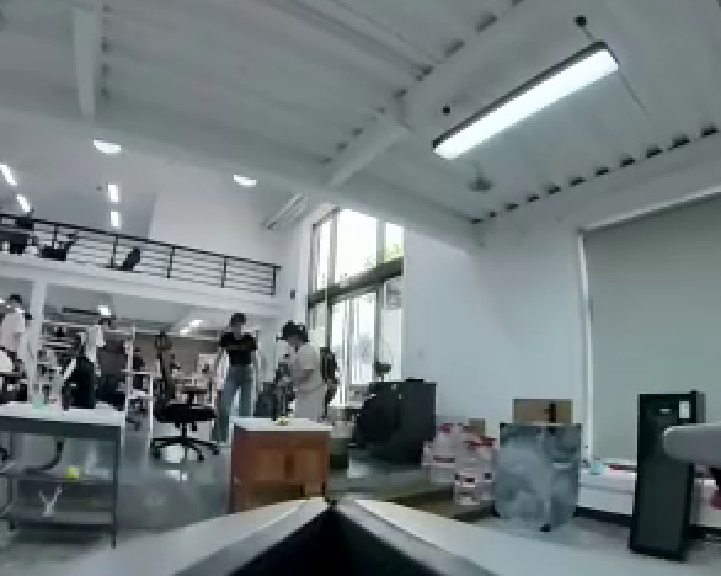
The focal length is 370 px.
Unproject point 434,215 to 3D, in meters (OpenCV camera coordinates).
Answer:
(0.792, -0.782, 3.959)

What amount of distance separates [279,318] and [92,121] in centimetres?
429.5

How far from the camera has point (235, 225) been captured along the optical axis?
229.28 inches

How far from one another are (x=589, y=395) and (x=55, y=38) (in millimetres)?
4873

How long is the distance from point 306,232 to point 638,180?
4.951m

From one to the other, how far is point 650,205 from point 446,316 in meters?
2.508

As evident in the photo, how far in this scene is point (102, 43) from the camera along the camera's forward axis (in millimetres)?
1768

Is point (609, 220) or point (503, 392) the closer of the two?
point (609, 220)

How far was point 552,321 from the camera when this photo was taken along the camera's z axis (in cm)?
342.4

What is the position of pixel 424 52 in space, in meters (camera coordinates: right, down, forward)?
(0.395, -1.406, 2.048)

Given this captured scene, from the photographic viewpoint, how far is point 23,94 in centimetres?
187.0

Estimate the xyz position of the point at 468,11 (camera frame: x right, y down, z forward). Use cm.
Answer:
(59.3, -148.1, 174.0)

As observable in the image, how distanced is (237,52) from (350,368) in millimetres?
4814

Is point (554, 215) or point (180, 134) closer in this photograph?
point (180, 134)

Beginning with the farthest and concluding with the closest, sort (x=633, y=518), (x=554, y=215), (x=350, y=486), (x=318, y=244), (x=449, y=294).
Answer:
(x=318, y=244)
(x=449, y=294)
(x=554, y=215)
(x=350, y=486)
(x=633, y=518)

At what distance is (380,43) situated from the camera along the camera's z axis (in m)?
1.999

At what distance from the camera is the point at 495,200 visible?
3788mm

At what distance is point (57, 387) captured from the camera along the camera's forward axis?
181.1 cm

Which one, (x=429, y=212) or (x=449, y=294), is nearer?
(x=429, y=212)

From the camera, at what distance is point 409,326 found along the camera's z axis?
5.058 meters

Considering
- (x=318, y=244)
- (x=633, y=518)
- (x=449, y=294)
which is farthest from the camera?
(x=318, y=244)

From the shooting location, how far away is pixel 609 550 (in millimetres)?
1985

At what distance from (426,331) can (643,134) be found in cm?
318.9
